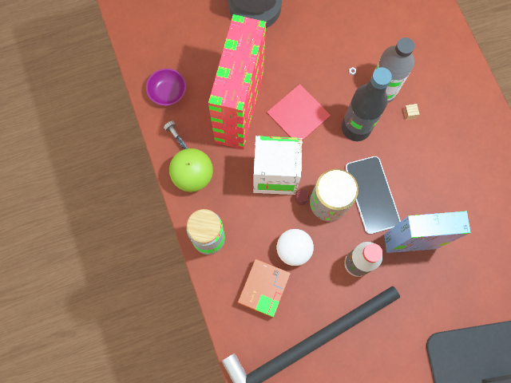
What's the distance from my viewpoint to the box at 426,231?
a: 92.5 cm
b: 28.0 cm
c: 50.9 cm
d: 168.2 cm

a: 92.5 cm

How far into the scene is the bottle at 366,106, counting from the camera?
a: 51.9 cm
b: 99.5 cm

b: 99.5 cm

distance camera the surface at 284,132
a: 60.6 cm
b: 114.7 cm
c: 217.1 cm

b: 114.7 cm

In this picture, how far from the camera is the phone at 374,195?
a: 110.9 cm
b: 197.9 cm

a: 110.9 cm

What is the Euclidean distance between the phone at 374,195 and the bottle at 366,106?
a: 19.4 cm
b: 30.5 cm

a: 19.4 cm

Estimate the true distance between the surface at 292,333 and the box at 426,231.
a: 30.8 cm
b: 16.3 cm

a: 30.8 cm

